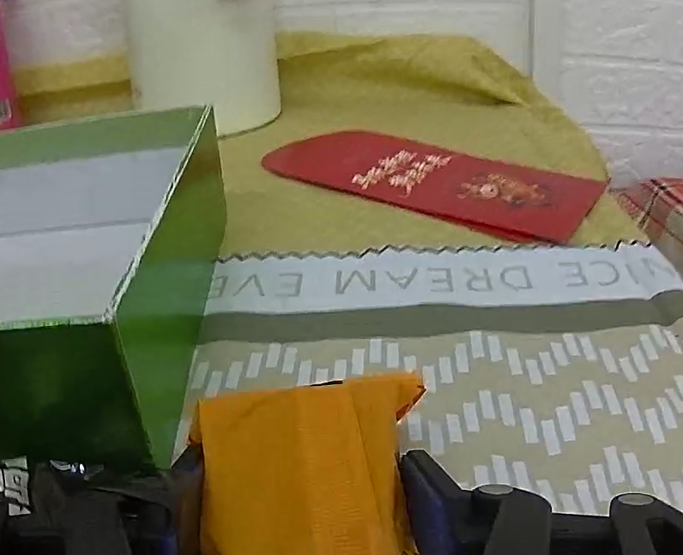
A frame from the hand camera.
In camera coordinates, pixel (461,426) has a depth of 8.6 in.
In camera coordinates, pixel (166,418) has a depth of 8.2 in.
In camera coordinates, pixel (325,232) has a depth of 13.9 in.
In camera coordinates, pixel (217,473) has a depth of 5.0 in.
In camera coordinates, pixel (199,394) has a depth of 9.5 in.
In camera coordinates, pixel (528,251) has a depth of 12.7 in.
